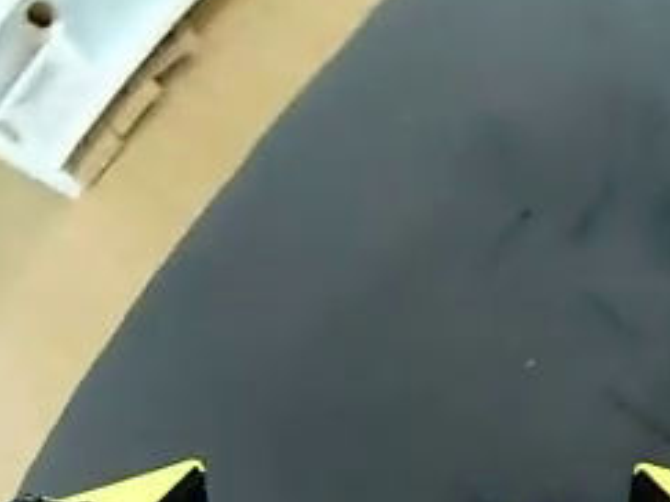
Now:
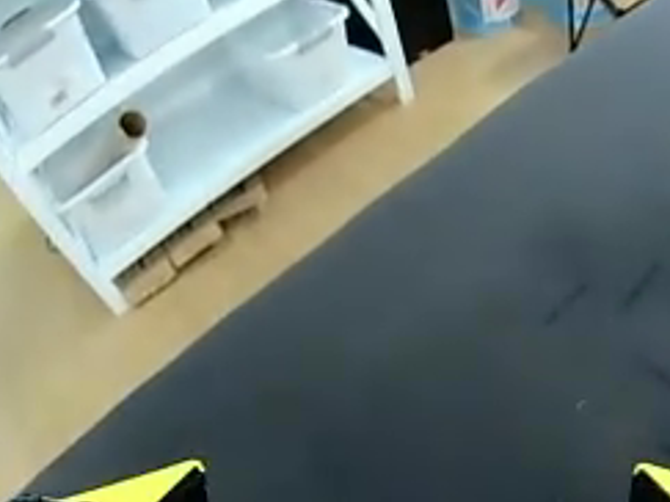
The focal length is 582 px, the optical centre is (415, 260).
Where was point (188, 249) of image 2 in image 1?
[129, 114]
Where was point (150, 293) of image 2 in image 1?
[101, 169]
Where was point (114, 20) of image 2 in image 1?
out of view
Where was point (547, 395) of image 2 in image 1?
[498, 355]
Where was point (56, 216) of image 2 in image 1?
out of view
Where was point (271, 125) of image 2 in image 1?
out of view
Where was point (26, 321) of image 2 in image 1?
out of view
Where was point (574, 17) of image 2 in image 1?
out of view
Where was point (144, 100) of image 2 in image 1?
out of view
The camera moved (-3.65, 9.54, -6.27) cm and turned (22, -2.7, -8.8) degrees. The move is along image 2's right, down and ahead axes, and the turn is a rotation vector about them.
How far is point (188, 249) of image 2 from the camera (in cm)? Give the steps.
In image 1: (129, 114)
Lens distortion: too large to triangulate
Depth ≈ 155.3 cm
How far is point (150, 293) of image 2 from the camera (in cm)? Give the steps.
In image 1: (101, 169)
Lens distortion: too large to triangulate
Depth ≈ 153.3 cm
